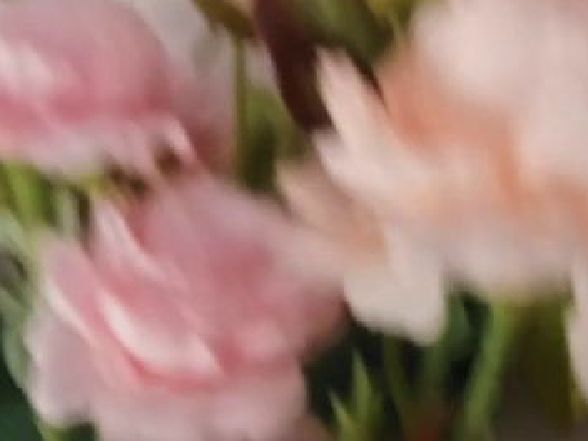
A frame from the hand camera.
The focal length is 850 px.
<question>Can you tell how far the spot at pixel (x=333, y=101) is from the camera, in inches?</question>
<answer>5.0 in</answer>
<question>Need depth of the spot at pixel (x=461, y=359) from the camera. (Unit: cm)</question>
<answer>14.5 cm</answer>
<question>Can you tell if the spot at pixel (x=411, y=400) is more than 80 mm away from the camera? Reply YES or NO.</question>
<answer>YES</answer>
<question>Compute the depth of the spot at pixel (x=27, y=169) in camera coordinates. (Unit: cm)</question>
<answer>16.8 cm</answer>
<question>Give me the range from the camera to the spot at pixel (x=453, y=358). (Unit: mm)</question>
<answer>145 mm</answer>
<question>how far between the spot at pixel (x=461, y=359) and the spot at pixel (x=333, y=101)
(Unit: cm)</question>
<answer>5.1 cm</answer>
